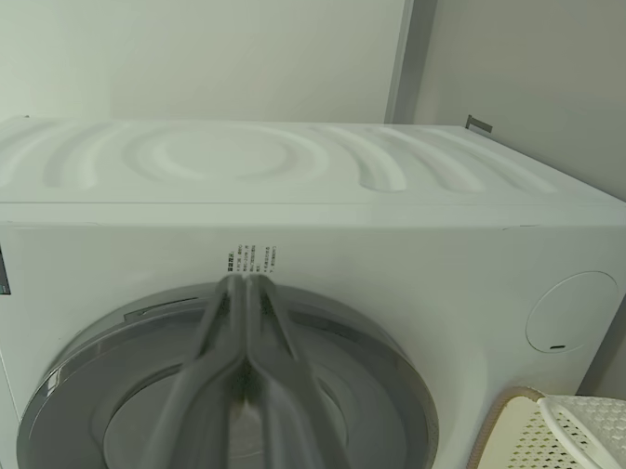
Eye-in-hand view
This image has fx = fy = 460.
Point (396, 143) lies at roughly 0.689 metres from the camera.
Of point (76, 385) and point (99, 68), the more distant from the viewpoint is point (99, 68).
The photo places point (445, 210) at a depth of 0.462 metres.
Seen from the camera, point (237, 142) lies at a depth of 0.625 metres.
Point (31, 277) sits 0.361 metres from the camera.
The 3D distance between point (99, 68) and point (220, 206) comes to 0.608 metres.
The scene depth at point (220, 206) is 0.410 metres.
